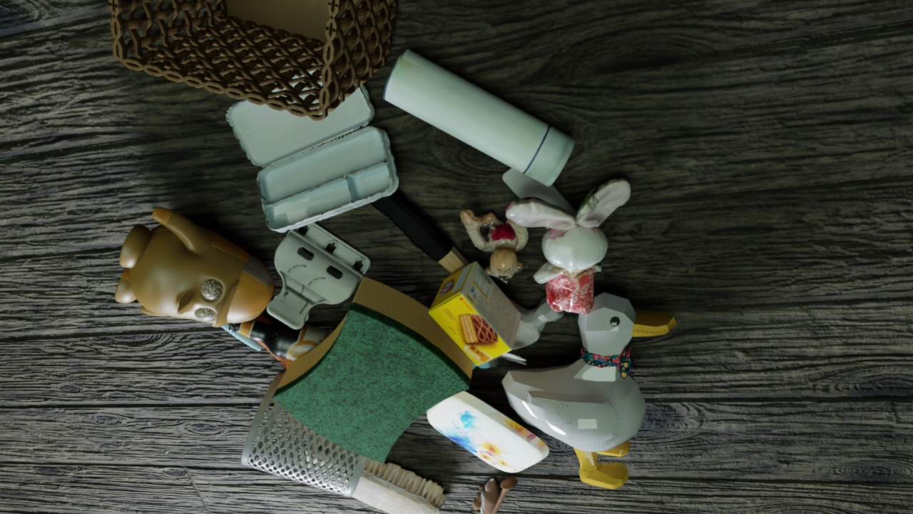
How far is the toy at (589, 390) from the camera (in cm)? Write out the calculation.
Opposite edges: (632, 306), (580, 477)
Actual size across the view ≈ 24.9 cm
Apparent size = √((632 - 580)² + (477 - 306)²) = 179 px
Focal length ≈ 650 px
Depth = focal length × actual size / apparent size = 650 × 24.9 / 179 = 90.4 cm
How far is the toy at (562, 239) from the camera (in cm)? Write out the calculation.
Opposite edges: (590, 193), (589, 312)
Actual size across the view ≈ 15.0 cm
Apparent size = √((590 - 589)² + (312 - 193)²) = 119 px
Depth = focal length × actual size / apparent size = 650 × 15.0 / 119 = 81.9 cm
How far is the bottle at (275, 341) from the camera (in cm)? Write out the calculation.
Opposite edges: (222, 326), (325, 338)
Actual size across the view ≈ 16.0 cm
Apparent size = √((325 - 222)² + (338 - 326)²) = 104 px
Depth = focal length × actual size / apparent size = 650 × 16.0 / 104 = 100.0 cm
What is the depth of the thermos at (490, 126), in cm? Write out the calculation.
Opposite edges: (391, 70), (566, 164)
Actual size across the view ≈ 23.6 cm
Apparent size = √((566 - 391)² + (164 - 70)²) = 199 px
Depth = focal length × actual size / apparent size = 650 × 23.6 / 199 = 77.1 cm
